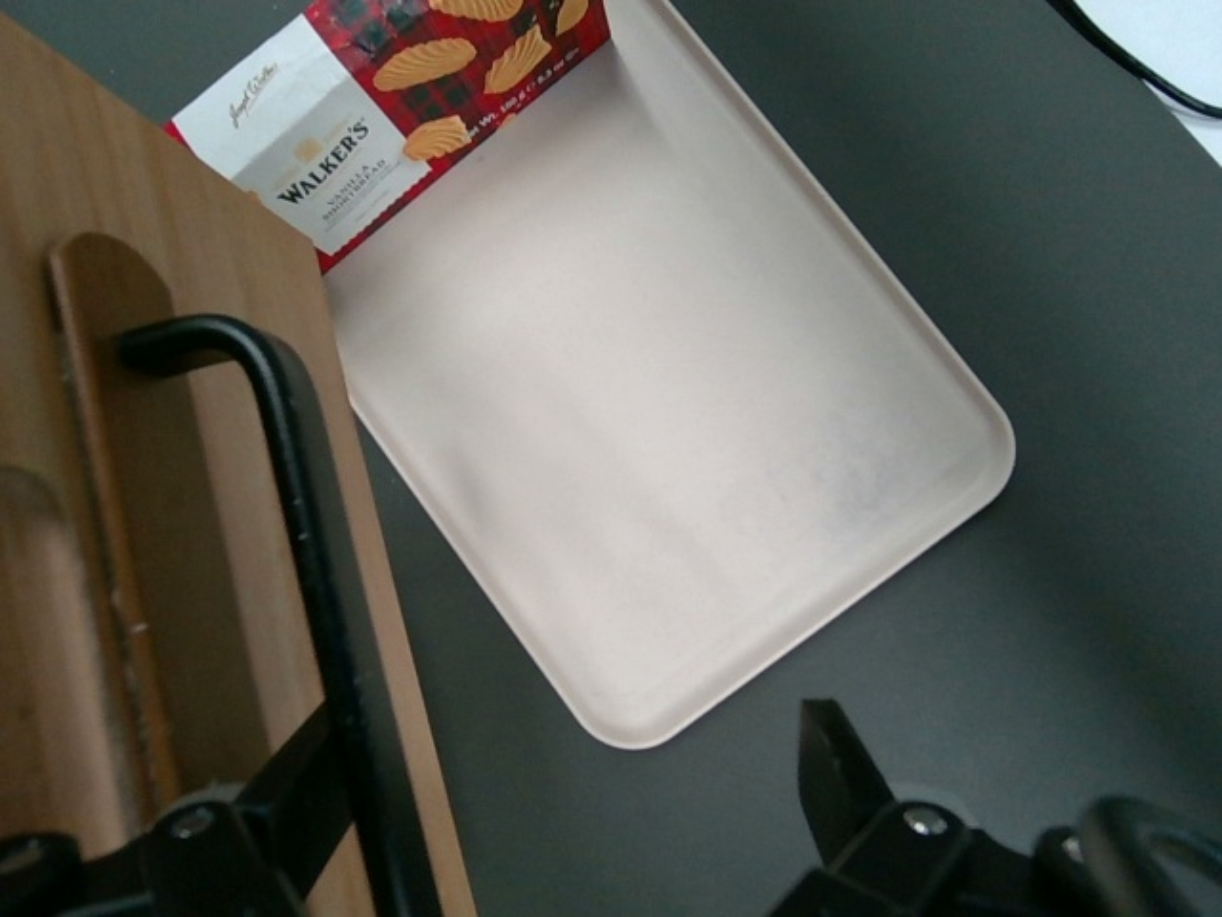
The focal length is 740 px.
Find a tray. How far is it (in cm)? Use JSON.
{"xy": [680, 421], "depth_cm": 39.0}
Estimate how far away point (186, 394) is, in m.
0.165
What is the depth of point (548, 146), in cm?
40.1
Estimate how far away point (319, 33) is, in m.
0.304
